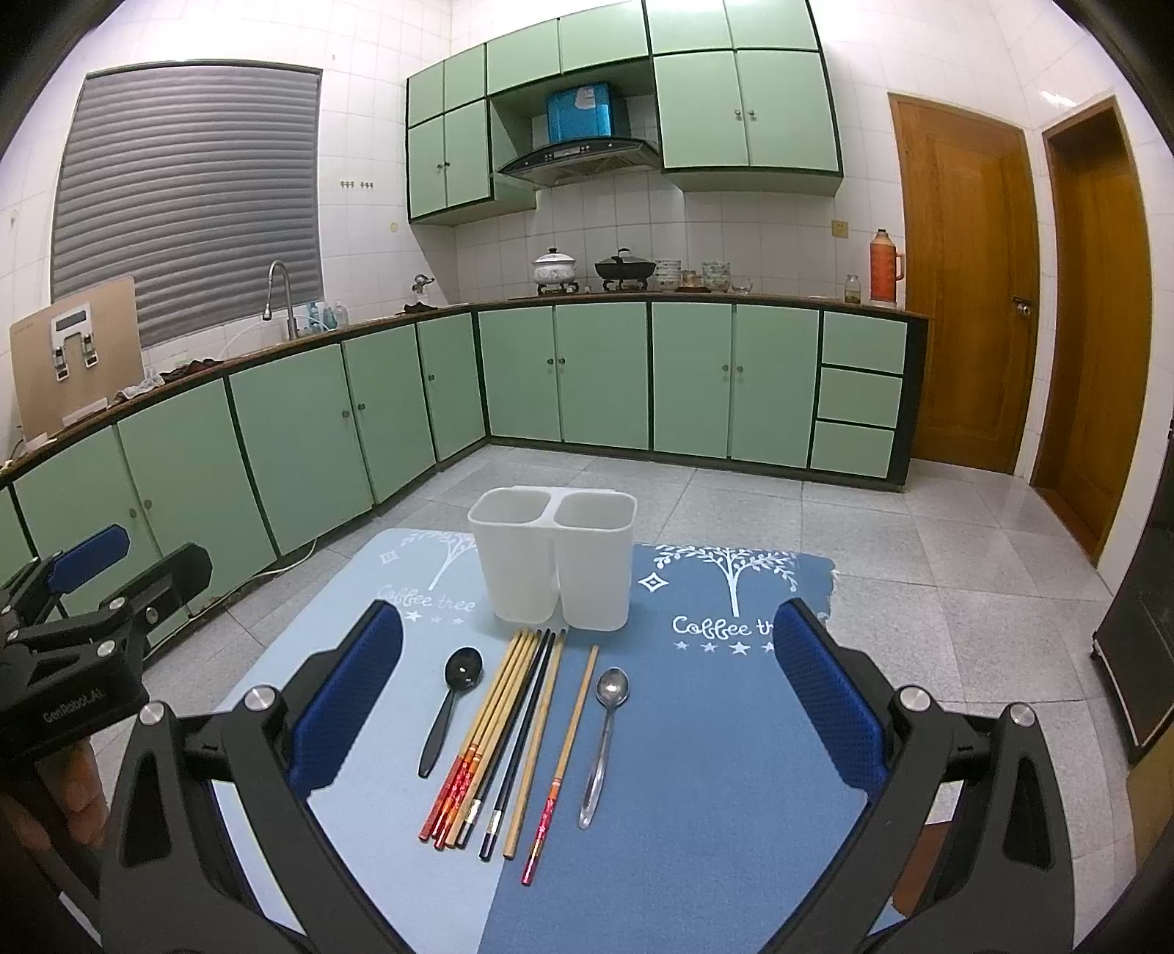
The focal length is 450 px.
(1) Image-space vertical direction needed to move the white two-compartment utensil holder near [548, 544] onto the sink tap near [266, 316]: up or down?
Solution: up
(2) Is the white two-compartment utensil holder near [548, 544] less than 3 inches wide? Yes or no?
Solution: No.
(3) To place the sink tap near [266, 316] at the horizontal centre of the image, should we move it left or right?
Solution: right
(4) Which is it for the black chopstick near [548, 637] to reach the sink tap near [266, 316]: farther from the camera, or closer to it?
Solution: farther
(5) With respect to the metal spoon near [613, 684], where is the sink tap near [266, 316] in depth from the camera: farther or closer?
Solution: farther
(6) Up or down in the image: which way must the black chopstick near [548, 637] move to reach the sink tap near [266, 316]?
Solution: up
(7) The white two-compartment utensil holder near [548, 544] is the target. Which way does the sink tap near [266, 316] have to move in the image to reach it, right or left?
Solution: right
